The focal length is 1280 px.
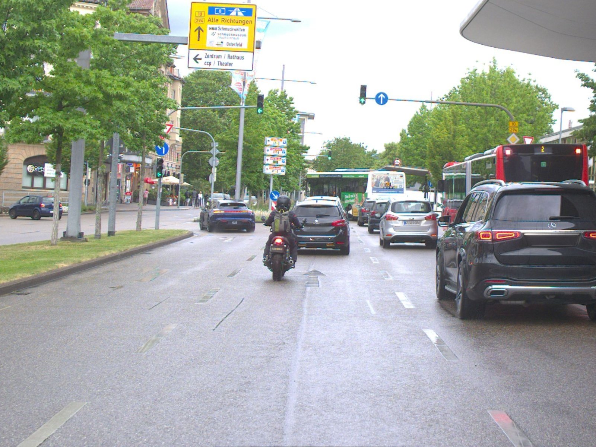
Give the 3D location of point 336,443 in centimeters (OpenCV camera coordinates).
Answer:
(24, 139, 811)

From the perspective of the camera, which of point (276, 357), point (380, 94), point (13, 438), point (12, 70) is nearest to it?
point (13, 438)

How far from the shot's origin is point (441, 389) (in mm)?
10502

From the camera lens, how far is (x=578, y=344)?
1422 cm

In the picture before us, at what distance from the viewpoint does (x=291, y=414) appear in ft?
30.5

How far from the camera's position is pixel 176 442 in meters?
8.09

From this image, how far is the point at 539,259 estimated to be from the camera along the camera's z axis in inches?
605

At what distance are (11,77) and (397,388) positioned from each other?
1846cm

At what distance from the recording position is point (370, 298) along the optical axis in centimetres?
2001

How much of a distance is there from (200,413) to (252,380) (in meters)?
1.72

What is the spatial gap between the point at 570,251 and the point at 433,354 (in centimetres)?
319

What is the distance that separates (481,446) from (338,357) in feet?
14.4

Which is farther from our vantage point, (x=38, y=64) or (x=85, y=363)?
(x=38, y=64)

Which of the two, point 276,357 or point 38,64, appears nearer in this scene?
point 276,357

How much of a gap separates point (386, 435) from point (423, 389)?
2.04 meters

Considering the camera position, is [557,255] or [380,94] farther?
[380,94]

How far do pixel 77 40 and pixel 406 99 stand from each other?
2554 centimetres

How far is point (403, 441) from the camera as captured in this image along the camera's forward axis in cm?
819

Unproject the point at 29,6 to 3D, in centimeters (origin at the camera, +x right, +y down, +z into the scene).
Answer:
(-568, -456, 2699)

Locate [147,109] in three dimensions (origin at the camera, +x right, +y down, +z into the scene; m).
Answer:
(-4.51, -3.39, 38.34)

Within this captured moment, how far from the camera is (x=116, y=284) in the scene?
72.2 ft

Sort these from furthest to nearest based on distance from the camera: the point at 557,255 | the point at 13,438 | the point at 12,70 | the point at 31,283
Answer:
1. the point at 12,70
2. the point at 31,283
3. the point at 557,255
4. the point at 13,438

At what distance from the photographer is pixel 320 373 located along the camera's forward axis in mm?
11248
